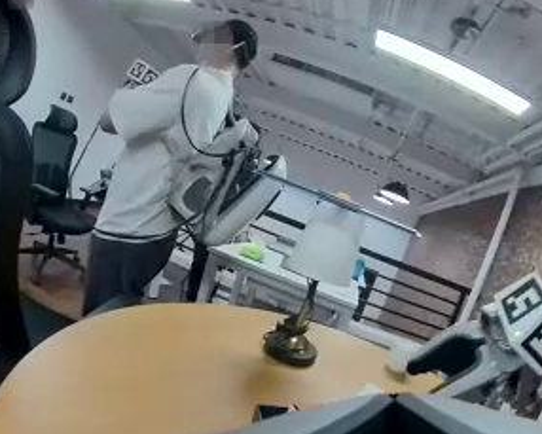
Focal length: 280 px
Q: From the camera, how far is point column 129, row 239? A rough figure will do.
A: 97 cm.
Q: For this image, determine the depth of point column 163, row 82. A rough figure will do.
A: 91 cm.
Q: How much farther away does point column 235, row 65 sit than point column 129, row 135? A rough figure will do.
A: 18 cm.
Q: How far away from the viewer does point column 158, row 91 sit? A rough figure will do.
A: 90 cm.
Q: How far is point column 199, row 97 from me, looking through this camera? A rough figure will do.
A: 92 cm.
